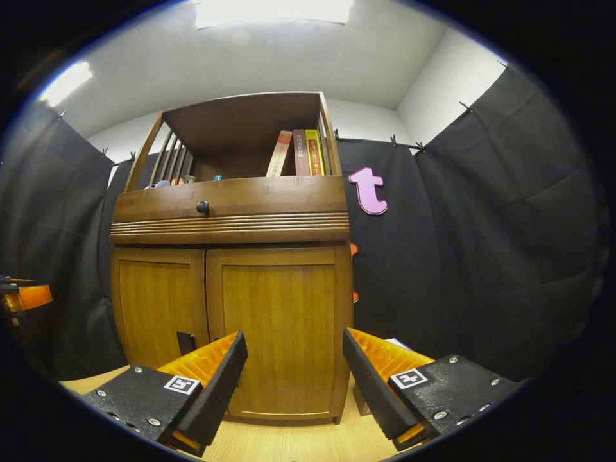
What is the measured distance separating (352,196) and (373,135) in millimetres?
1231

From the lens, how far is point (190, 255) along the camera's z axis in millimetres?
378

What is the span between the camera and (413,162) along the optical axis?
1.138 m

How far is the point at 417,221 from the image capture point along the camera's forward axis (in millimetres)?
1020

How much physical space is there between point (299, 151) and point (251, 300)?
538 mm

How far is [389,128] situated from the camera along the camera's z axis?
1.852 metres

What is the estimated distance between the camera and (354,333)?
0.129 meters

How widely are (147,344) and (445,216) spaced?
1.381m

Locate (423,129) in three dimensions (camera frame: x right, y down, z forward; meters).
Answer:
(1.204, -1.162, 1.610)

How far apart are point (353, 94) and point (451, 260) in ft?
7.196

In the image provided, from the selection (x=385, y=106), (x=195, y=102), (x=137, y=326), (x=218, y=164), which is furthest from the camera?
(x=385, y=106)

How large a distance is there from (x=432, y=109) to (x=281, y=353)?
92.48 inches

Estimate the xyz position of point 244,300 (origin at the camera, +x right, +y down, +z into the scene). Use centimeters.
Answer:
(-12.3, 15.5, 36.8)

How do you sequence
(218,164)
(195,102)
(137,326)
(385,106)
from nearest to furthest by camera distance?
(137,326) → (195,102) → (218,164) → (385,106)

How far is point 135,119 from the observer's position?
1432 mm

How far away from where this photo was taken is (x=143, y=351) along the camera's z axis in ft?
0.980

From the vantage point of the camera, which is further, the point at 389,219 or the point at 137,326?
the point at 389,219

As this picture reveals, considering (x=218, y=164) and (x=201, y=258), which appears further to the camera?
(x=218, y=164)

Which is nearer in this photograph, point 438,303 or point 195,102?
point 195,102

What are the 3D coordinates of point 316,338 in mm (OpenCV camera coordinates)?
(23, 242, 359)

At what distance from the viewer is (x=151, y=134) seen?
50.0cm

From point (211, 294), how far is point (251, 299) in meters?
0.084

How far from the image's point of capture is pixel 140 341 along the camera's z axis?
0.305m
